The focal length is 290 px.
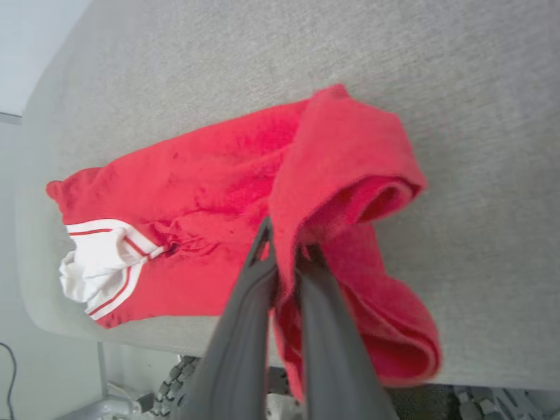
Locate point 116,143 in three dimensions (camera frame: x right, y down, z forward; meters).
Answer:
(-0.173, -0.070, 0.300)

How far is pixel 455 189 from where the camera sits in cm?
14.1

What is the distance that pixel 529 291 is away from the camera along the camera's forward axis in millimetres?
130

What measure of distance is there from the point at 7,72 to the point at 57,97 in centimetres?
57.1

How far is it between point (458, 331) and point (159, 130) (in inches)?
10.58

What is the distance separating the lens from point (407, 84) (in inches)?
5.84

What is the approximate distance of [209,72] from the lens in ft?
0.73

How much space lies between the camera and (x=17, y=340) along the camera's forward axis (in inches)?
35.56

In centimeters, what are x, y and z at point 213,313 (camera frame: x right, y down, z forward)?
(-5.8, 9.0, 24.8)

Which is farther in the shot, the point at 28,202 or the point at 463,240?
the point at 28,202

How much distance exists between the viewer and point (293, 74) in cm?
18.3

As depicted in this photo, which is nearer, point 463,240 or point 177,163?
point 463,240

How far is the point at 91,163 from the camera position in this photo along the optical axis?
33.5cm

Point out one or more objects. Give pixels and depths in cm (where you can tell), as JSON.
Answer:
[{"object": "garment", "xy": [190, 204], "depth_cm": 23.3}, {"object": "cable", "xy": [8, 349]}, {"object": "wheel", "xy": [178, 378]}]

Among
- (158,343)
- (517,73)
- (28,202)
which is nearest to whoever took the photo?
(517,73)

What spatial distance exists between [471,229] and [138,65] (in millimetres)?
318

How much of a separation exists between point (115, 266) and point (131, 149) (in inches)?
4.62

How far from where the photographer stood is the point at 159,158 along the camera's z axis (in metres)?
0.24
